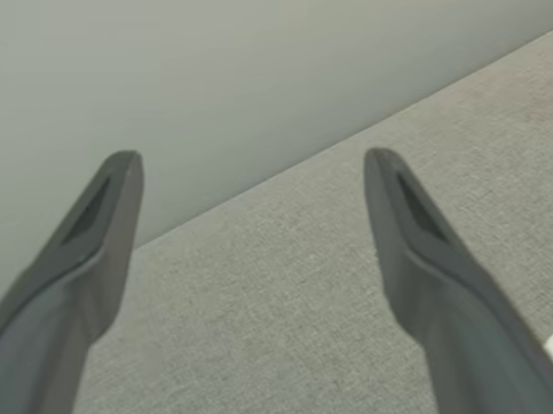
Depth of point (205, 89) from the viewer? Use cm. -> Approximately 54.6 cm.
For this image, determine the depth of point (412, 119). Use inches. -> 17.2 in, roughly.
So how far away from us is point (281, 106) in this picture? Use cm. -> Roughly 59.7 cm.
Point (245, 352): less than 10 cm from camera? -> No.
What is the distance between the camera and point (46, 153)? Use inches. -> I'd estimate 20.6 in.
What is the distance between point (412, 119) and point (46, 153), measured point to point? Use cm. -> That's roughly 34.0 cm.
